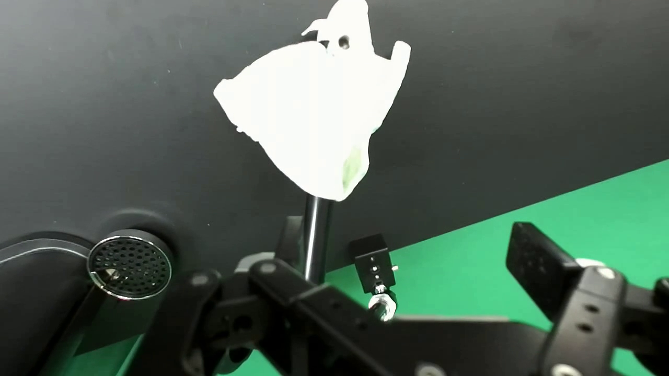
Compute the depth of the surface at (57, 95) in camera coordinates. Measure in m. Just the number.
0.382
Please determine how far apart the round grille at pixel (131, 266) and the surface at (110, 283) are. Measure in m. Just the number.
0.034
What's the spatial distance between the surface at (167, 245) and the surface at (416, 199)? Measure in m. Just the number.
0.317
What's the camera depth reading for the round grille at pixel (131, 266)? Measure in m. Just the number.
0.441
Distance of the surface at (110, 283) from the lens? Measure in m. Just the number.
0.445
